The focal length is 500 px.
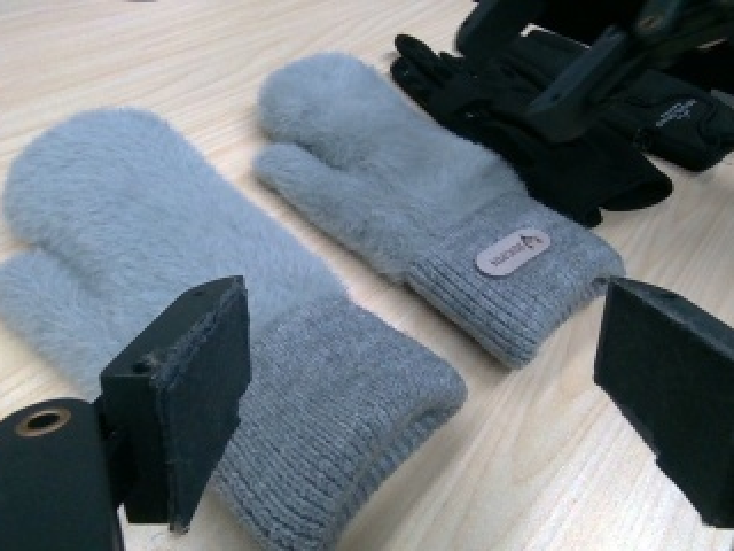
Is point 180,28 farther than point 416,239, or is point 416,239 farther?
point 180,28

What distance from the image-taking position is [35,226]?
0.666 ft

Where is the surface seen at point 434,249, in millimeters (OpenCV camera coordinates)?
(29, -11, 210)

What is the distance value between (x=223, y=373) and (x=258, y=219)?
0.139 metres

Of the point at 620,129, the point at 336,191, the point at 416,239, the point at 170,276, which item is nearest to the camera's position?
the point at 170,276

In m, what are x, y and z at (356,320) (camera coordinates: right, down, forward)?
(-0.004, 0.016, 0.181)

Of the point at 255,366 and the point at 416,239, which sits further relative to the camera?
the point at 416,239

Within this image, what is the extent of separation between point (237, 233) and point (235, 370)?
12.4 cm

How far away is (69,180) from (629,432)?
0.246 m

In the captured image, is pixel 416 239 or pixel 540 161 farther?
pixel 540 161

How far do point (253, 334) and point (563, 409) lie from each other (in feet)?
0.398

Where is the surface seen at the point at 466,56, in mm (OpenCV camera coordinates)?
(47, -102, 230)

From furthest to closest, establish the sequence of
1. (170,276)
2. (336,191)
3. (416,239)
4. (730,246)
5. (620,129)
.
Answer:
(620,129), (730,246), (336,191), (416,239), (170,276)

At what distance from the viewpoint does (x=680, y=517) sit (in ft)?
0.549

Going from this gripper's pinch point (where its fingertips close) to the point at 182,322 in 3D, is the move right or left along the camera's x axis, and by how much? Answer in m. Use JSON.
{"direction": "left", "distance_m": 0.043}

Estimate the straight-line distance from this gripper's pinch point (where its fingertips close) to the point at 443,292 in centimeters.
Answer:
8.9

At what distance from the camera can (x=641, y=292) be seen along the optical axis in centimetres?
8.7

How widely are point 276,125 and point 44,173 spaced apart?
0.115m

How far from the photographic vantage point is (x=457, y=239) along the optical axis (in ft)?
0.696

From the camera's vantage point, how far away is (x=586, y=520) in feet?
0.540

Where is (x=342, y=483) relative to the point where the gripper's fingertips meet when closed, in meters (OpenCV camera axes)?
(-0.019, 0.048, 0.020)

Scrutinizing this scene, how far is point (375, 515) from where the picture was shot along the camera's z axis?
0.160 metres

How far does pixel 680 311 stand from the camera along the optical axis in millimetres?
79

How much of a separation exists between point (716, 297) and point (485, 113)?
0.174 m

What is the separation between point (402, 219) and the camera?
0.716ft

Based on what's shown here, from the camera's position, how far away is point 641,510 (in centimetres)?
16.8

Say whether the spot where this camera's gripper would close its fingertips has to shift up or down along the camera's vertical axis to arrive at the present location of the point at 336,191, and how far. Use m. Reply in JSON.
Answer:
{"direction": "up", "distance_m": 0.047}
